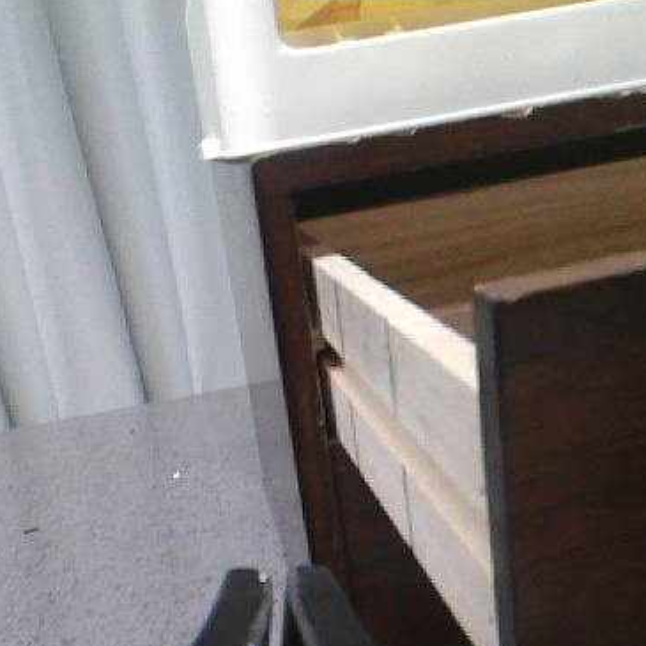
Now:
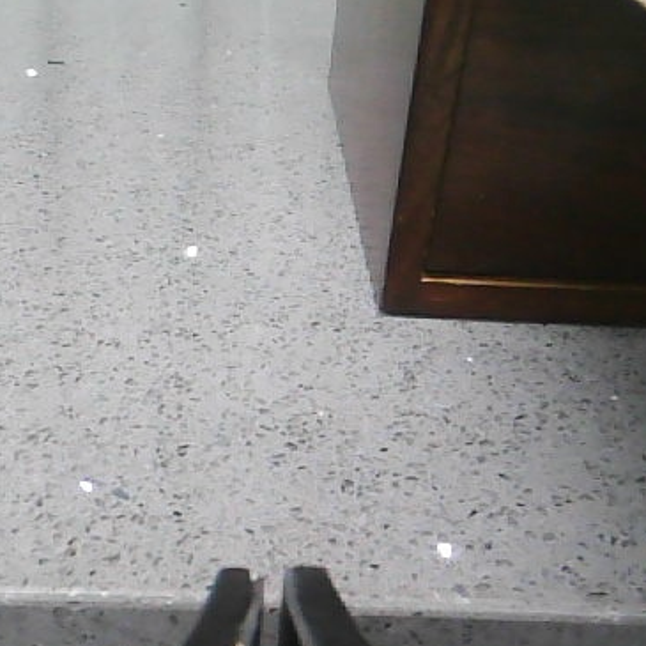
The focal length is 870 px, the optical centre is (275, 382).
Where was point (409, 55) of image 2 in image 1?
[303, 544]
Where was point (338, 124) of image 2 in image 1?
[279, 534]
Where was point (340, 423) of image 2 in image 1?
out of view
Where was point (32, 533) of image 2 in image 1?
out of view
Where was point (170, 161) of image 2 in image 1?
[142, 617]
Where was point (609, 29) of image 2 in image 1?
hidden
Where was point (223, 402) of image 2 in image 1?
out of view
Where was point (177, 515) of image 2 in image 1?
out of view
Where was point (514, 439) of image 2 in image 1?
out of view
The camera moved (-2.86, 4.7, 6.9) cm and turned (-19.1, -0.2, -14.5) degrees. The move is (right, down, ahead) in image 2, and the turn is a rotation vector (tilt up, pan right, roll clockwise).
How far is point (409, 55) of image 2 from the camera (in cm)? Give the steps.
Match in image 1: (303, 544)
Lens distortion: small
With the camera's turn undone = (303, 544) rotated by (19.1, 0.2, 14.5) degrees = (301, 257)
Disparity in y = 257 - 55 = 202 px
Pixels from centre = 257 - 382 = -125 px
Depth = (focal length · move down - pixels from centre · move ahead) / disparity = (870 · 4.7 - (-125) · 6.9) / 202 = (4089 - (-862.5)) / 202 = 4951.5 / 202 = 24.5 cm
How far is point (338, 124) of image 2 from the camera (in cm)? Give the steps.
Match in image 1: (279, 534)
Lens distortion: small
With the camera's turn undone = (279, 534) rotated by (19.1, 0.2, 14.5) degrees = (281, 241)
Disparity in y = 241 - 124 = 117 px
Pixels from centre = 241 - 382 = -141 px
Depth = (focal length · move down - pixels from centre · move ahead) / disparity = (870 · 4.7 - (-141) · 6.9) / 117 = (4089 - (-972.9)) / 117 = 5061.9 / 117 = 43.3 cm
